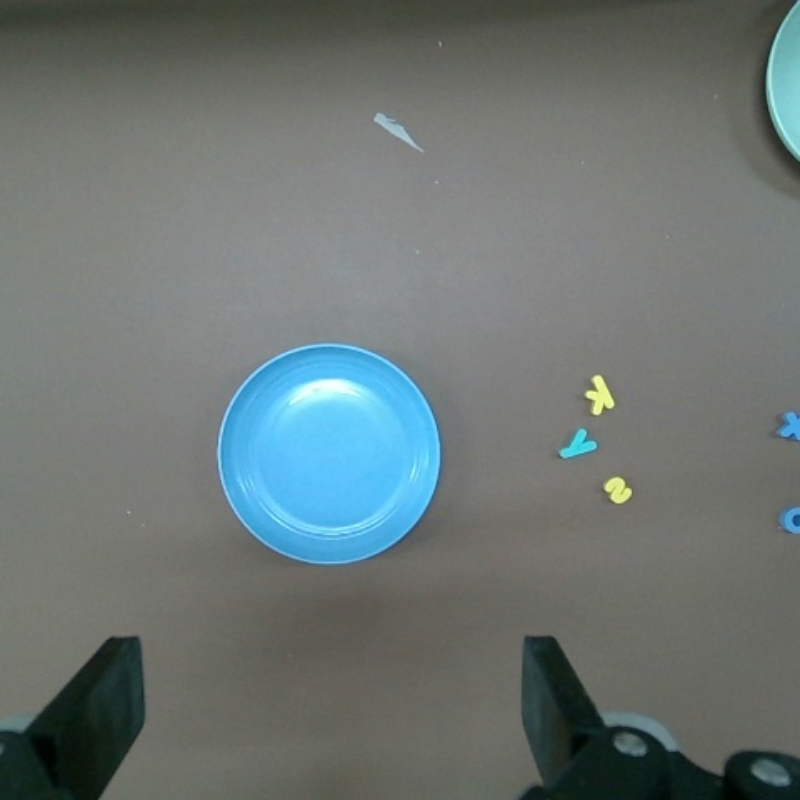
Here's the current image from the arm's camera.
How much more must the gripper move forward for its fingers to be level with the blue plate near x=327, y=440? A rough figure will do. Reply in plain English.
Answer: The forward offset of the blue plate near x=327, y=440 from the gripper's fingertips along the approach axis is 43 cm.
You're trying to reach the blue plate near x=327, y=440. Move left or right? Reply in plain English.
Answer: From the hand's current position, the blue plate near x=327, y=440 is to the left.
